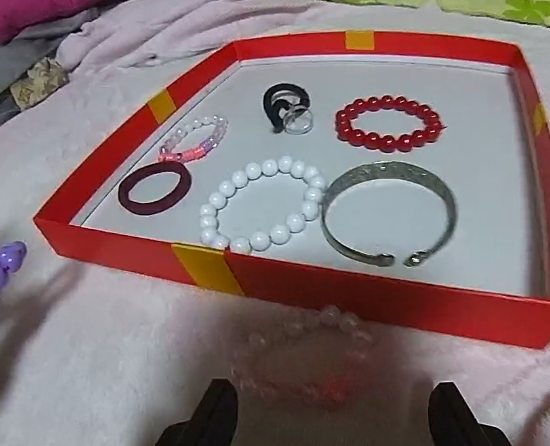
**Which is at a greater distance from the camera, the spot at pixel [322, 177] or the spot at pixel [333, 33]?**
spot at pixel [333, 33]

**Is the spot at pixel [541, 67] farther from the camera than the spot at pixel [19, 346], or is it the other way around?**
spot at pixel [541, 67]

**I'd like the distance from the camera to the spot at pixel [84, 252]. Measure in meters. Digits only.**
0.206

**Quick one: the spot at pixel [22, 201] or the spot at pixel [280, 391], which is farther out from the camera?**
spot at pixel [22, 201]

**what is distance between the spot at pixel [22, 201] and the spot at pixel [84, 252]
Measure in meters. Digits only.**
0.160

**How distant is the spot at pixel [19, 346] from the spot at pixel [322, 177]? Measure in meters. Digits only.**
0.190

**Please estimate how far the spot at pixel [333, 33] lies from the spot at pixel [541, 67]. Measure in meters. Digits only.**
0.206

